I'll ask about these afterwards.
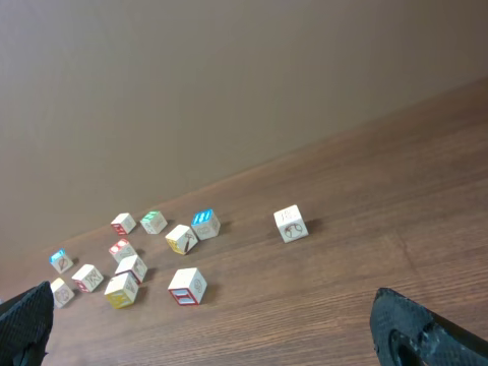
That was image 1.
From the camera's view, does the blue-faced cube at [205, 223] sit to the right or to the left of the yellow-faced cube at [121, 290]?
right
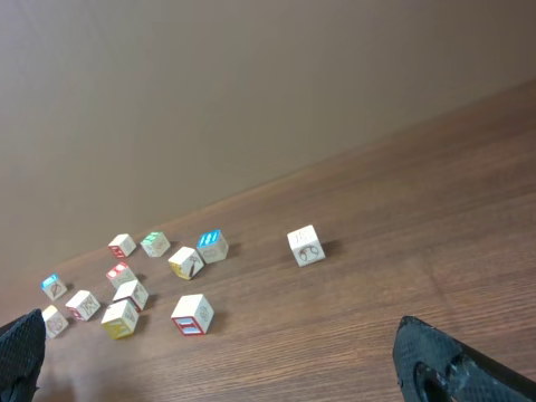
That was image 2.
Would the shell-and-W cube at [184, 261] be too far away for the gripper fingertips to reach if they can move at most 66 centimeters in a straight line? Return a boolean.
false
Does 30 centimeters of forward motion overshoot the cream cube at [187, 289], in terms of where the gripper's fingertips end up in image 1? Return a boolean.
true
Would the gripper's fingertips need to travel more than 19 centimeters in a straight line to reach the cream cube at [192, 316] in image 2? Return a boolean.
true
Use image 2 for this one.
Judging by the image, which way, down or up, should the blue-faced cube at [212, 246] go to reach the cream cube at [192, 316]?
down
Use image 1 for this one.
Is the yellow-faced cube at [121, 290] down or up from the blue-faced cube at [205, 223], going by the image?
down
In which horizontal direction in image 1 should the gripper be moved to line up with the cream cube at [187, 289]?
left
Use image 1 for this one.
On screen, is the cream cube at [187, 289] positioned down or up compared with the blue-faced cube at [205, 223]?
down
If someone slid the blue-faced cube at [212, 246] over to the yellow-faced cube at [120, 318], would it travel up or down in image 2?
down
